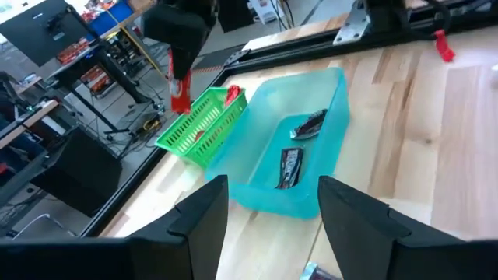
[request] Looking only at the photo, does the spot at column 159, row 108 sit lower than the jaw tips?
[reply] no
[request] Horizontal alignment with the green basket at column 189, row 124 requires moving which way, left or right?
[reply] left
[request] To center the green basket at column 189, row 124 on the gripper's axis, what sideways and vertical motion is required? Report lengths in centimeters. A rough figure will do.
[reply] 13 left, then 7 down
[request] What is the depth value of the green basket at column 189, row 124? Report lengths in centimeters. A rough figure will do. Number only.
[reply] 47
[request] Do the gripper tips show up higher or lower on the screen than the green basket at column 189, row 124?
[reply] lower
